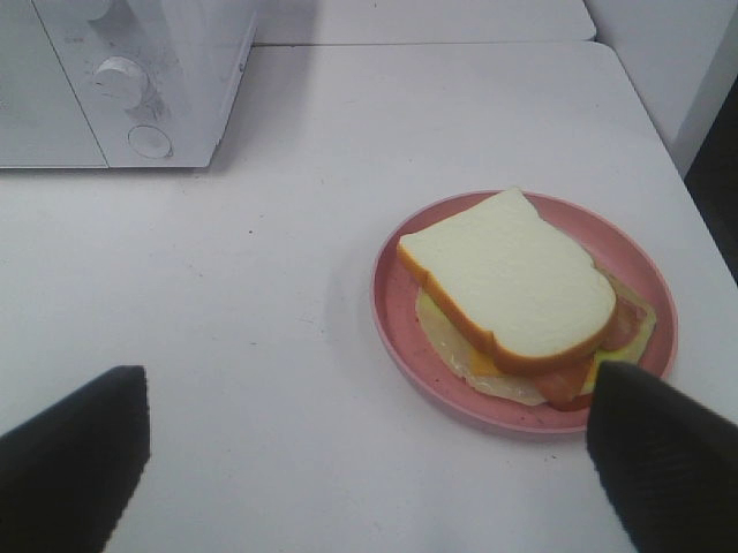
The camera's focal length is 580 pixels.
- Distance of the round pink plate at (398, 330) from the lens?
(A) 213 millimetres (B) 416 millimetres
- B
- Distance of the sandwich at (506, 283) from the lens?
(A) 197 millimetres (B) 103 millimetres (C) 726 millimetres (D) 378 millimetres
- D
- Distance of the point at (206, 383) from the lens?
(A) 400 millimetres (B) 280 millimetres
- A
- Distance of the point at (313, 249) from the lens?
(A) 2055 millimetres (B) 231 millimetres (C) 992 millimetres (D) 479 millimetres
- D
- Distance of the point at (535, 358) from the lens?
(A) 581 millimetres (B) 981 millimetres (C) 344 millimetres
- C
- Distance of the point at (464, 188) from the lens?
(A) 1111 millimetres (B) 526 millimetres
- B
